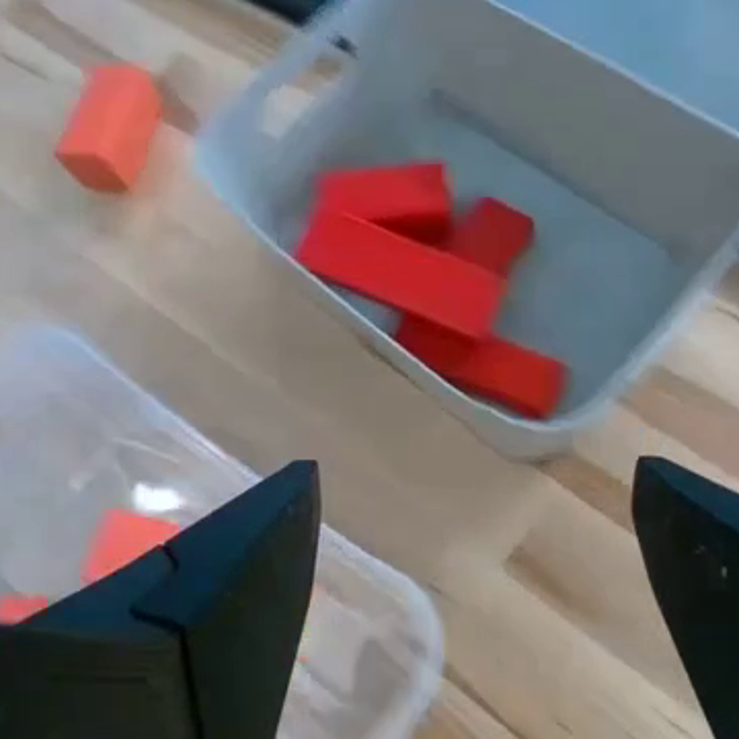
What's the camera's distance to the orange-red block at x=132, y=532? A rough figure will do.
263 mm
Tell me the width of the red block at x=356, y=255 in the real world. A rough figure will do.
31 mm
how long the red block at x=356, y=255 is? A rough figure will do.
91 mm
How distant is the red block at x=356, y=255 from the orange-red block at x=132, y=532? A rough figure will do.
146 mm
